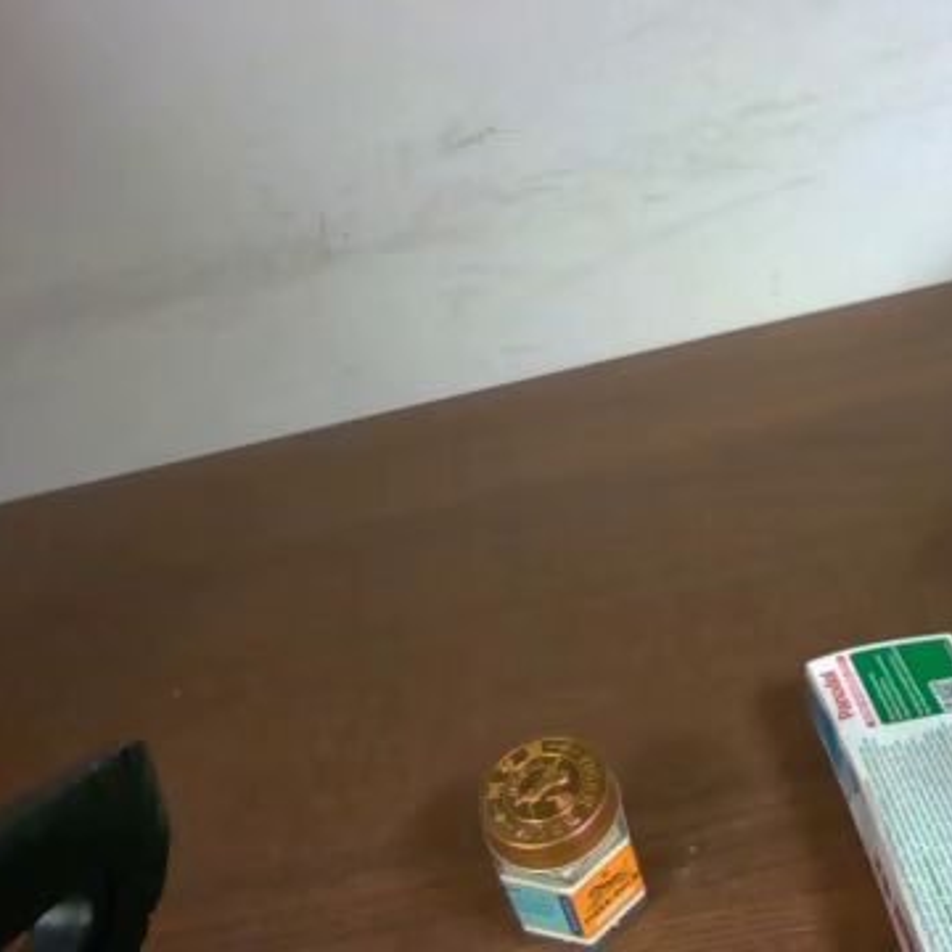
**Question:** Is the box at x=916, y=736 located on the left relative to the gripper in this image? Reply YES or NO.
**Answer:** NO

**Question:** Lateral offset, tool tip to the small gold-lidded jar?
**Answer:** left by 0.3 inches

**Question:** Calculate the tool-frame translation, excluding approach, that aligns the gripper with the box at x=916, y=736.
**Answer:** right by 3.9 inches and down by 4.4 inches

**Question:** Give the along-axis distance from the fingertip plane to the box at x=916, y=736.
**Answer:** 5.0 inches

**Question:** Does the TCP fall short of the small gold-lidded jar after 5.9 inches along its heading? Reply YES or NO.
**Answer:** NO

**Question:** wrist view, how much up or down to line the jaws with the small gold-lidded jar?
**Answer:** down by 4.6 inches

